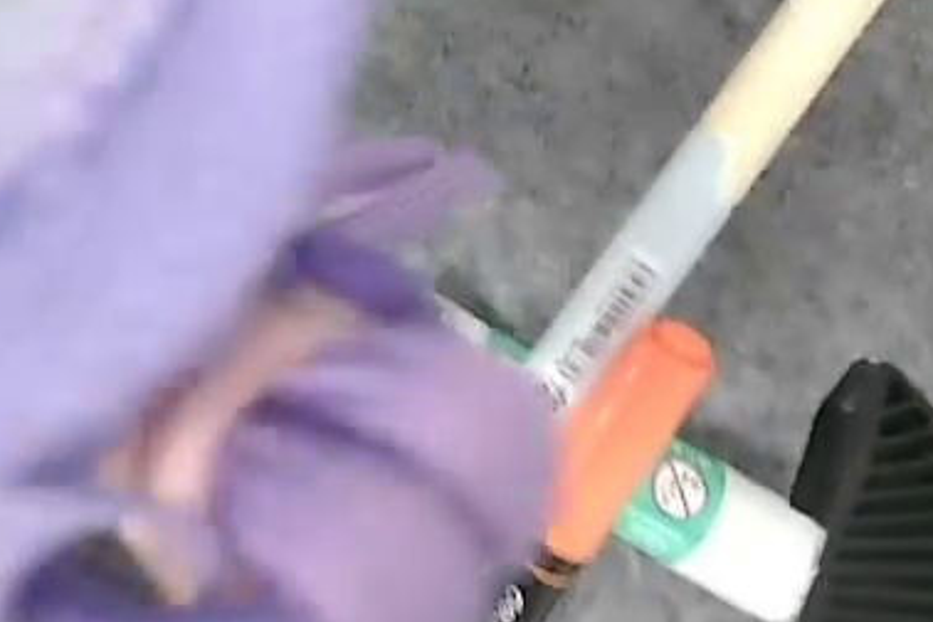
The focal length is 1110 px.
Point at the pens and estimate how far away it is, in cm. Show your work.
Pixel: (800, 48)
Edge pixels: (741, 57), (809, 106)
Apparent size = sqrt((809 - 741)**2 + (106 - 57)**2) = 84 px
True size ~ 1.3 cm
Depth = focal length * true size / apparent size = 1110 * 1.3 / 84 = 17.2 cm
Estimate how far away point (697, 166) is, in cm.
17.4
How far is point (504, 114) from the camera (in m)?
0.191
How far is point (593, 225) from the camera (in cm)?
19.3
